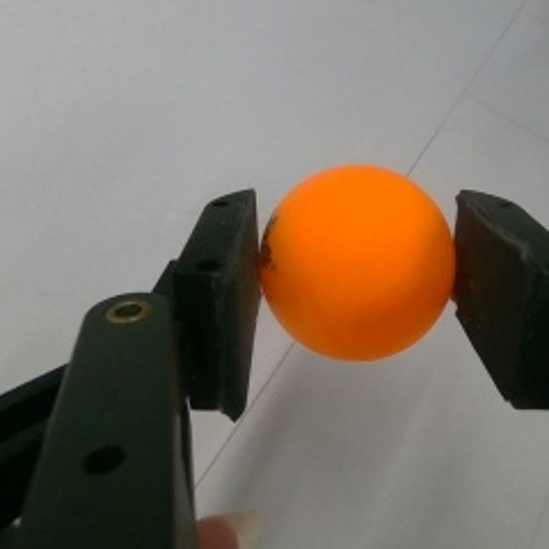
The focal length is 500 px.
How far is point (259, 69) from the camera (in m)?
0.214
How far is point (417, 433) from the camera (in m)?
0.153
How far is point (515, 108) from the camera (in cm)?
23.0
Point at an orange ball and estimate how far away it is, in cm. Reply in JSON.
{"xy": [357, 264], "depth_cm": 10.2}
